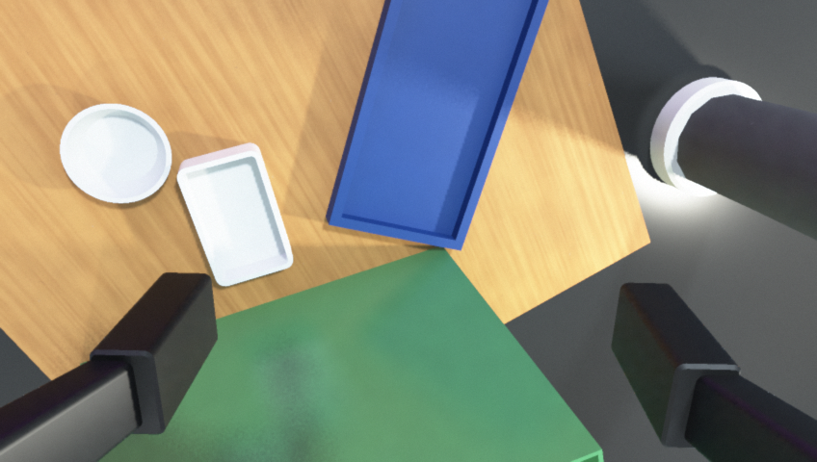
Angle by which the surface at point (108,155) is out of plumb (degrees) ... 90°
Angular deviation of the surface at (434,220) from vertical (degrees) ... 90°
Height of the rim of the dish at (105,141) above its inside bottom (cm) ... 1.5 cm
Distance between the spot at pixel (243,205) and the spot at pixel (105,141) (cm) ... 9.1 cm
